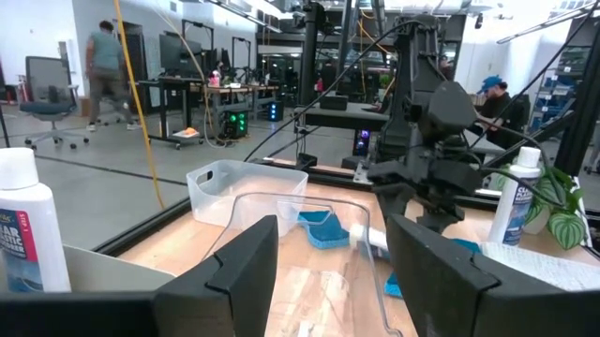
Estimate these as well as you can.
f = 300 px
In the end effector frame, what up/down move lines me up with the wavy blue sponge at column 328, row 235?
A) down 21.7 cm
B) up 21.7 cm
A)

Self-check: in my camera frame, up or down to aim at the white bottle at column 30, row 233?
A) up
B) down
B)

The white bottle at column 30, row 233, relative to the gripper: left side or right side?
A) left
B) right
A)

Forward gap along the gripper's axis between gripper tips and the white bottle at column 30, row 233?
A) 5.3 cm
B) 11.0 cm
B)

